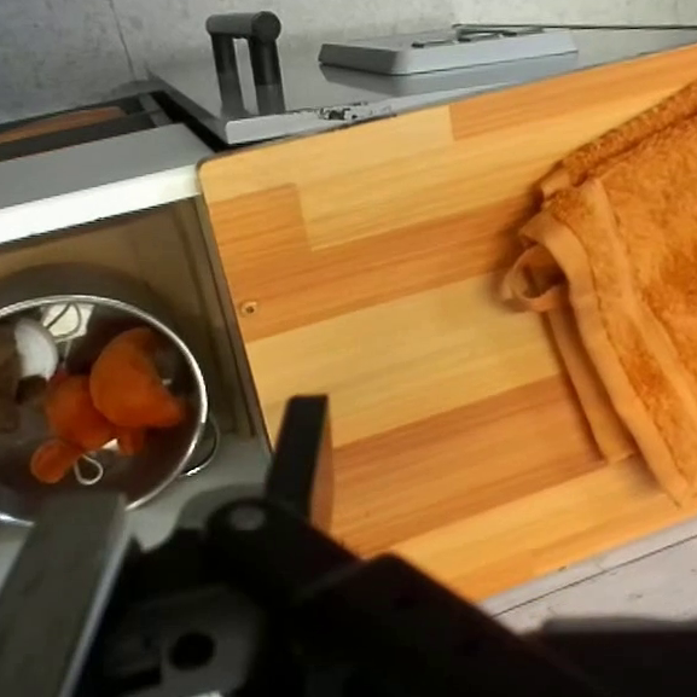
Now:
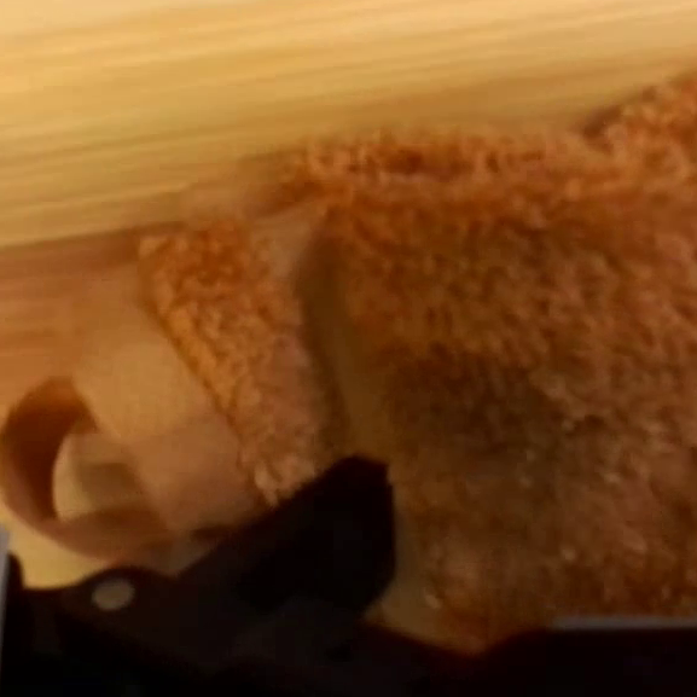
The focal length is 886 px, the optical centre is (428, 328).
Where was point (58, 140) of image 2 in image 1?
[358, 205]
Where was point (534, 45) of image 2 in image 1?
[504, 155]
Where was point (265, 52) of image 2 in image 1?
[422, 168]
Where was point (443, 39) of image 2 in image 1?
[477, 157]
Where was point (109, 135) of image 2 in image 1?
[374, 201]
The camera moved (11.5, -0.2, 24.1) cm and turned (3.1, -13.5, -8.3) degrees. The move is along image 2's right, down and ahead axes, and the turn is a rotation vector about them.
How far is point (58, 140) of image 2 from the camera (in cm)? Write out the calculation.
Match in image 1: (358, 205)
Lens distortion: small
Without the rotation = (358, 205) rotated by (-3.1, 13.5, 8.3) degrees = (582, 259)
Parallax in x = 582 - 58 = 524 px
Pixels from centre = 582 - 428 = 154 px
Depth = (focal length × move right - pixels from centre × move ahead) / parallax = (886 × 11.5 - 154 × 24.1) / 524 = (10189 - 3711.4) / 524 = 6477.6 / 524 = 12.4 cm
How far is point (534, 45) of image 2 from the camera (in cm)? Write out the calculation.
Match in image 1: (504, 155)
Lens distortion: small
Without the rotation = (504, 155) rotated by (-3.1, 13.5, 8.3) degrees = (743, 225)
Parallax in x = 743 - 534 = 209 px
Pixels from centre = 743 - 428 = 315 px
Depth = (focal length × move right - pixels from centre × move ahead) / parallax = (886 × 11.5 - 315 × 24.1) / 209 = (10189 - 7591.5) / 209 = 2597.5 / 209 = 12.4 cm
